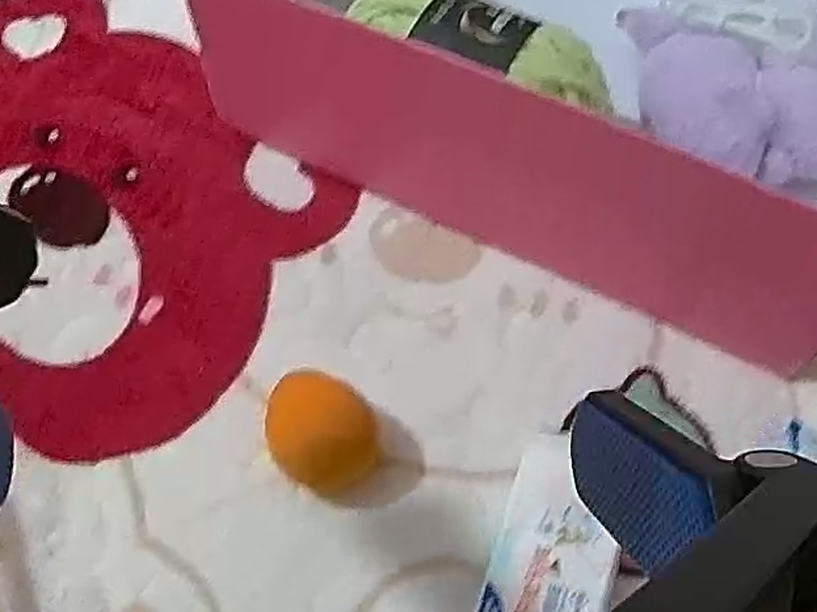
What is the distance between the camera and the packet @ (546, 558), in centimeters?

about 32.1 cm

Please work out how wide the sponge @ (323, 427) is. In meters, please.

about 0.048 m

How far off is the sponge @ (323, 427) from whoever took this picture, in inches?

about 13.4 in

